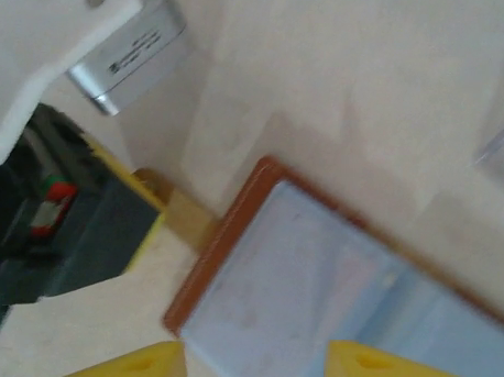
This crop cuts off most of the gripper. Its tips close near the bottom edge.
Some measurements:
Tell me the horizontal and vertical moves to align the end effector with the white bracket near (55, 12).
A) 5.9 centimeters to the left, 6.6 centimeters up B) 5.9 centimeters to the left, 6.6 centimeters down C) 5.9 centimeters to the right, 6.6 centimeters down D) 5.9 centimeters to the right, 6.6 centimeters up
A

Is the white bracket near (55, 12) beyond where the jaws end up after a 16 centimeters advance along their pointing direction?
A) No B) Yes
A

